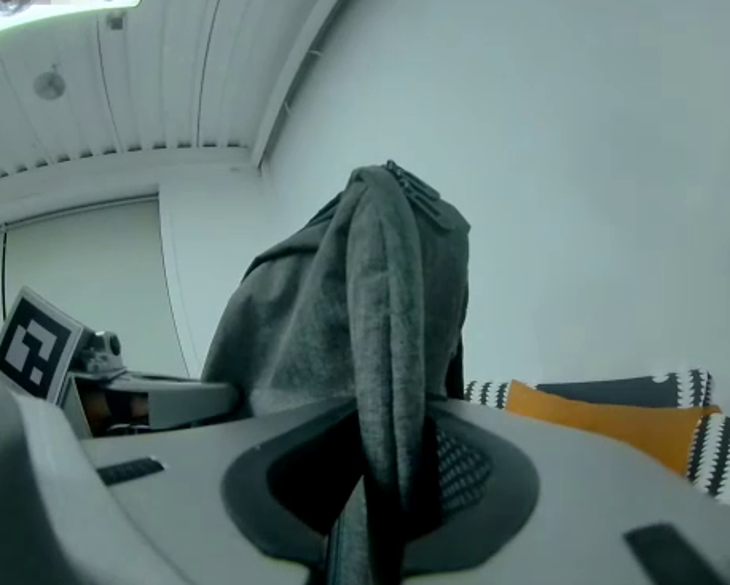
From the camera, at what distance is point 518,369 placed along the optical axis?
0.709m

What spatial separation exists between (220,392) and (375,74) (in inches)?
51.70

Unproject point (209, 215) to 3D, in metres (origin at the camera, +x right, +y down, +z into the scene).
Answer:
(-1.378, -0.649, 1.874)

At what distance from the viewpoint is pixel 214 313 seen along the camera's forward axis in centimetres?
181.3

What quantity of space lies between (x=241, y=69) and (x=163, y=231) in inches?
55.11

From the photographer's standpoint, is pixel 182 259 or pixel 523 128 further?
pixel 182 259

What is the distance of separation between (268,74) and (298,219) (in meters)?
1.148

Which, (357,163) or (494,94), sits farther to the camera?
(357,163)

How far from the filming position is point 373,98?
0.921m

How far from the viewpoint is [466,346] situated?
2.845 ft

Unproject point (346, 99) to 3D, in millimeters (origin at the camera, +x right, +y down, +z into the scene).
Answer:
(-116, -1031, 1066)

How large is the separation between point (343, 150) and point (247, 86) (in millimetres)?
1126

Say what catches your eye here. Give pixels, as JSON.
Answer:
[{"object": "backpack", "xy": [310, 322]}]

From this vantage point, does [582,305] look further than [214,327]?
No

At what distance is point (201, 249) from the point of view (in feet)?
5.961

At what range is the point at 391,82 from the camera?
0.820 metres

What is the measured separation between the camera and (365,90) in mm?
944

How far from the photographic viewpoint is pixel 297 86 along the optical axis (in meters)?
1.433
